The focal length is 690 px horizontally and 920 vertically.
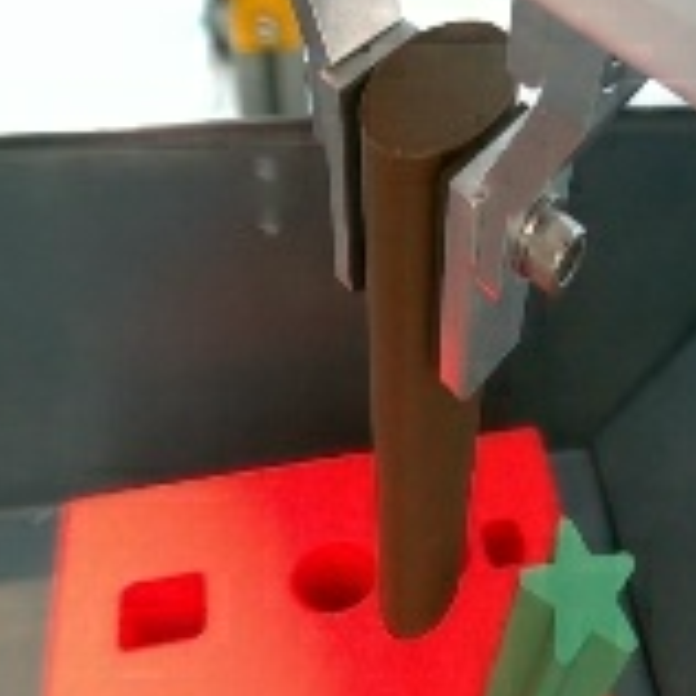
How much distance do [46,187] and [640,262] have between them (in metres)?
0.280

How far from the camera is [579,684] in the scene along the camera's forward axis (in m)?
0.198

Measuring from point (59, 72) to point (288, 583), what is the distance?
8.19 inches

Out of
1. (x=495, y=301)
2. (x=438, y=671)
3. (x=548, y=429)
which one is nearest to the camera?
(x=495, y=301)

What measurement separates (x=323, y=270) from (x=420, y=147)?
0.708 feet

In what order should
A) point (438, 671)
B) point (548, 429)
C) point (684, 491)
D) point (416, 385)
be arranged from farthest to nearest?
point (548, 429) → point (684, 491) → point (438, 671) → point (416, 385)

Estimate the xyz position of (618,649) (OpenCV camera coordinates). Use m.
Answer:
(0.075, 0.062, 0.180)

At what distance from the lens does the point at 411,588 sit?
0.213 m

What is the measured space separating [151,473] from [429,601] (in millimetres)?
204

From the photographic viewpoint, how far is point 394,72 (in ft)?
0.437

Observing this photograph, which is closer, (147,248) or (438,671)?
(438,671)

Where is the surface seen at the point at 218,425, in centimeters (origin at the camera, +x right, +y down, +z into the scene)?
(-6.8, 3.1, 36.7)

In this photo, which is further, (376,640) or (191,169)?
(191,169)

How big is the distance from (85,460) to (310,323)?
13.3 centimetres

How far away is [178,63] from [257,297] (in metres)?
0.096

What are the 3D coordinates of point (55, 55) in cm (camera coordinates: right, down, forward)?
(-13.9, -10.4, 34.7)

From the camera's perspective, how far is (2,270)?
32.3cm

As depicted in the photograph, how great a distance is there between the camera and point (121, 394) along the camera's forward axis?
1.165 ft

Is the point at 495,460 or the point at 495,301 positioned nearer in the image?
the point at 495,301

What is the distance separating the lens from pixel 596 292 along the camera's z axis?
34.8cm

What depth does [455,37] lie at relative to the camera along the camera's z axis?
13.8cm

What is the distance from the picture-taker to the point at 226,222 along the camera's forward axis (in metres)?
0.324

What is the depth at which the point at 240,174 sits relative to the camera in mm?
315
